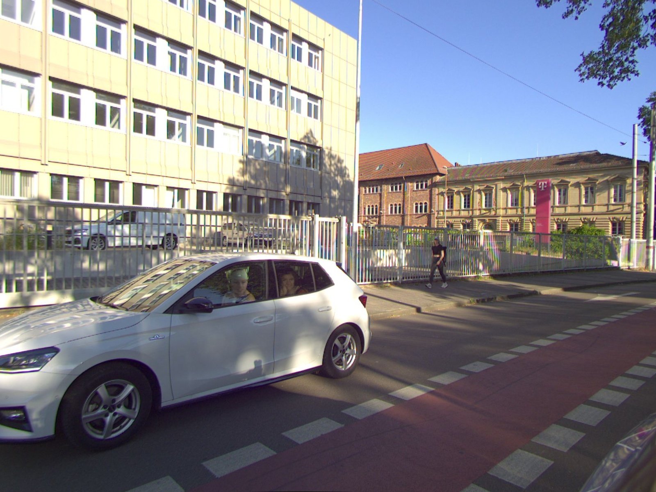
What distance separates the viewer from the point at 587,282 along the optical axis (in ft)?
54.7

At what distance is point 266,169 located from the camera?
1346 inches

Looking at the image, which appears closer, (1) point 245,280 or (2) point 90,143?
(1) point 245,280

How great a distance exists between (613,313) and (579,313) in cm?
83

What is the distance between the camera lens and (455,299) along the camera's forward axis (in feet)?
36.2

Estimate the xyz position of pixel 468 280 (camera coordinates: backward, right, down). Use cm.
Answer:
(-1556, 520, 122)

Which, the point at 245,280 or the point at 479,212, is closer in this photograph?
the point at 245,280

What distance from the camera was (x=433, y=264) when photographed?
44.0 feet

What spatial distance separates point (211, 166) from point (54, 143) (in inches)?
410

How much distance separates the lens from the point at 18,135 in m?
21.0

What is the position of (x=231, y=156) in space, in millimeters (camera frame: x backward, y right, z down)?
(-31525, -7598, -6796)

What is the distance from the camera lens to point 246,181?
106ft

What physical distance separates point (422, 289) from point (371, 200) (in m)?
58.5

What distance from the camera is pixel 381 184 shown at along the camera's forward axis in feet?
226

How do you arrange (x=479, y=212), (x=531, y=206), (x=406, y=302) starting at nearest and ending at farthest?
(x=406, y=302)
(x=531, y=206)
(x=479, y=212)

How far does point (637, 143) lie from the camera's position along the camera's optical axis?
122ft

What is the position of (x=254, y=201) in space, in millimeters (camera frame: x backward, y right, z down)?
(-38834, -7098, -4122)

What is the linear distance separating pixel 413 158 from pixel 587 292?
55972 mm

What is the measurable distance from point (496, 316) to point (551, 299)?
4095 millimetres

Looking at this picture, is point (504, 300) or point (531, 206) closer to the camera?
point (504, 300)

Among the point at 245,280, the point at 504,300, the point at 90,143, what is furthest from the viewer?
the point at 90,143

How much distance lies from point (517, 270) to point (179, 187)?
22.0 m

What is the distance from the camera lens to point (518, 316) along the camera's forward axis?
906cm
